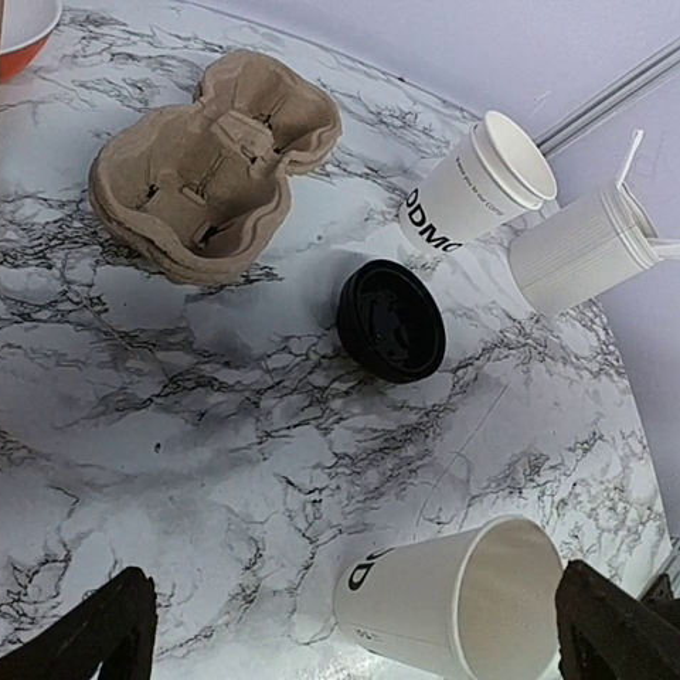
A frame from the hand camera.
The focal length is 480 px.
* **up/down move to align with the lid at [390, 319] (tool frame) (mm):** down by 41
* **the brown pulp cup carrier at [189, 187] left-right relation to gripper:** left
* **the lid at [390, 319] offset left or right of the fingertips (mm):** right by 28
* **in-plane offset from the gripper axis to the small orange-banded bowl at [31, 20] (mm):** left by 224; up by 201
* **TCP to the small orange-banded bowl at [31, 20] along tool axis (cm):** 24
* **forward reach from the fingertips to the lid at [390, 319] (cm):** 27
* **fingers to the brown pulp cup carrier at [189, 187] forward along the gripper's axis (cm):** 24
